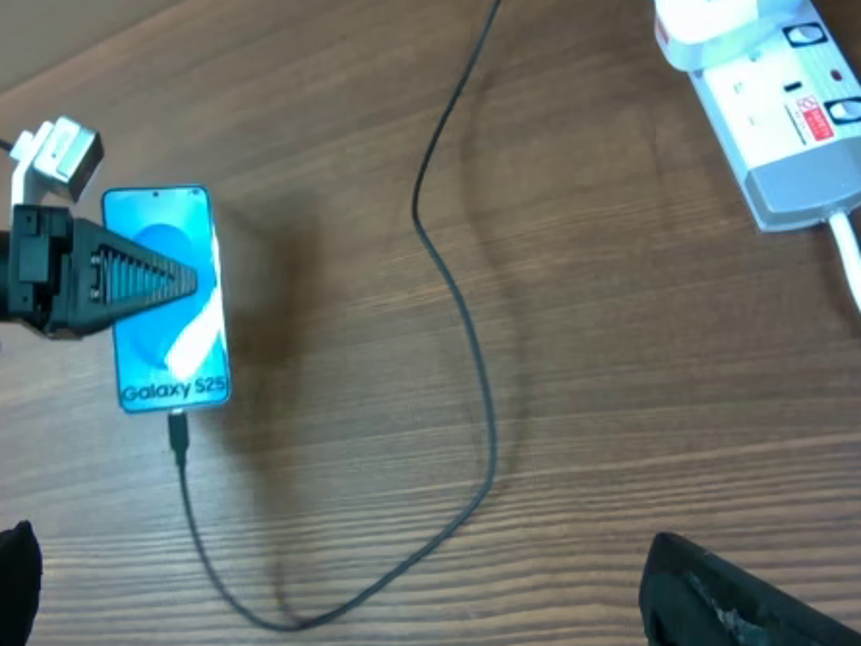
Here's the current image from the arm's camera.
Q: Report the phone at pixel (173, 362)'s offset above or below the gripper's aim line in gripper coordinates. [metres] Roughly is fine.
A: The gripper should go 0.10 m down.
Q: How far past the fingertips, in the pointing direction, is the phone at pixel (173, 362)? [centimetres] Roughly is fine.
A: Around 27 cm to go.
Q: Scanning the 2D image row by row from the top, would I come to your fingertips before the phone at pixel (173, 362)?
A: No.
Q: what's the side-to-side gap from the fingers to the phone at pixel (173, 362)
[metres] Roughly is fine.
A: Looks like 0.10 m left.
